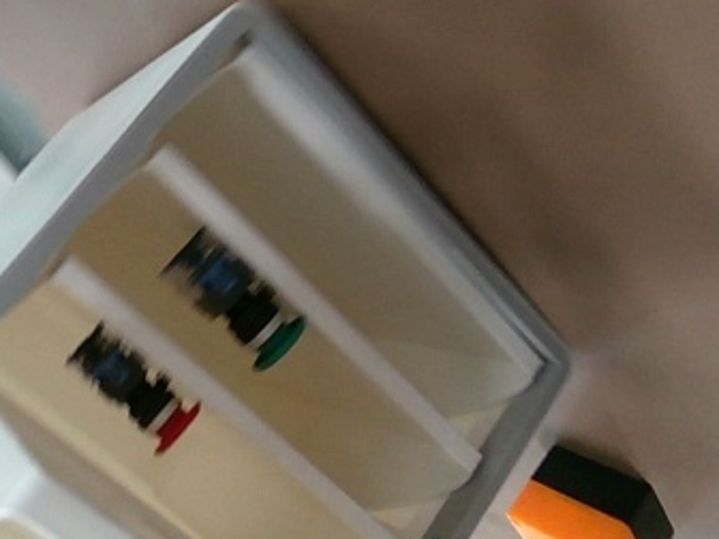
Tell me the distance from the camera to pixel (x=292, y=167).
Answer:
Around 17.8 inches.
Check if pixel (x=698, y=401) is closer to camera than pixel (x=544, y=531).
Answer:
Yes.
Pixel (x=551, y=424) and pixel (x=512, y=159): which is further from the camera?
Answer:
Pixel (x=551, y=424).
